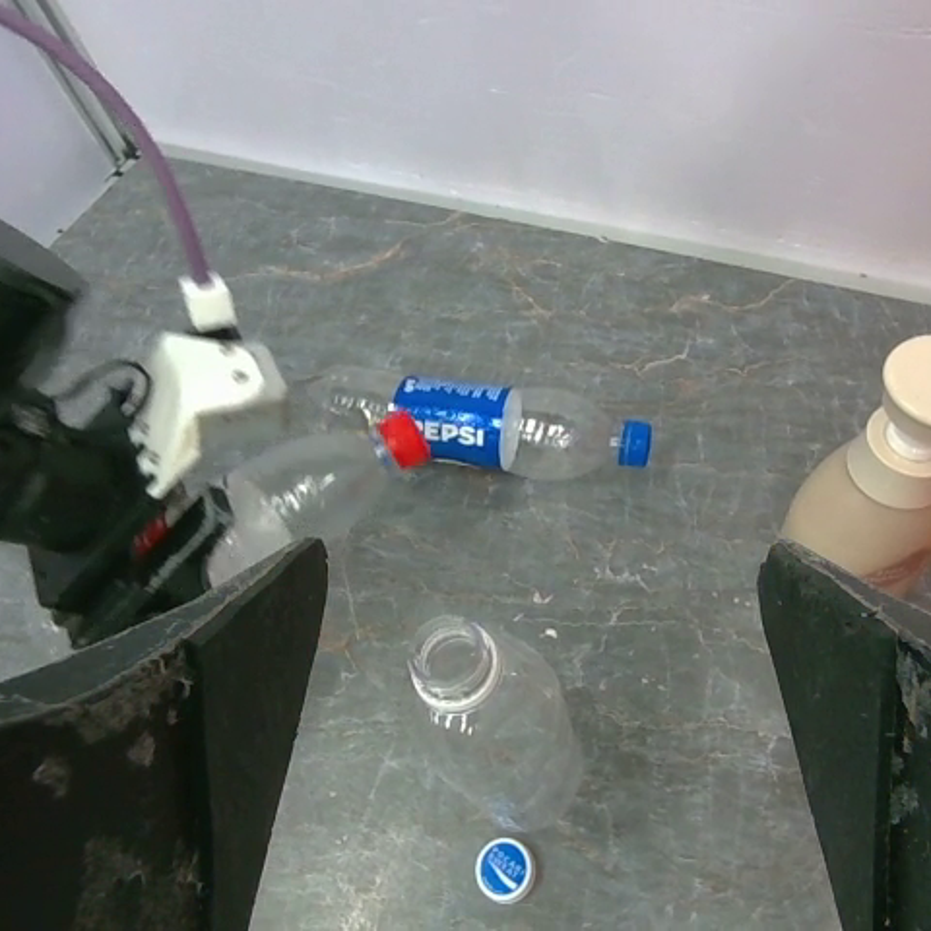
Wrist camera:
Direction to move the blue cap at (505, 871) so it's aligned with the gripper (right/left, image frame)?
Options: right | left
right

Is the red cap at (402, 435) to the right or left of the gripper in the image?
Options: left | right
left

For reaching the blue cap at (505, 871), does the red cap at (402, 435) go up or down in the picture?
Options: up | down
down

